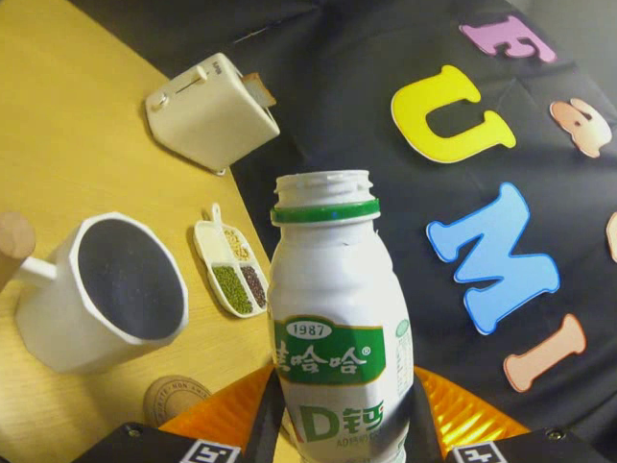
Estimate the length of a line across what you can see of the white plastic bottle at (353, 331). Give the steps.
Real size ≈ 4.8 cm
Opposite edges: (274, 341), (410, 325)
Size in pixels = √((410 − 274)² + (341 − 325)²) = 137 px
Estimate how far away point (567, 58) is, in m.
0.810
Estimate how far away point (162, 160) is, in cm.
46.5
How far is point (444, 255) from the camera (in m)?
0.780
